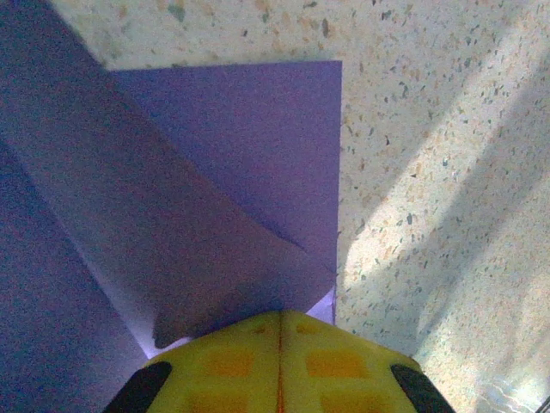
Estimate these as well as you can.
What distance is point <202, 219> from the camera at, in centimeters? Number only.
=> 7
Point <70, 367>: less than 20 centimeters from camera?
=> Yes
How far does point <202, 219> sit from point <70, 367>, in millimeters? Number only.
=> 38
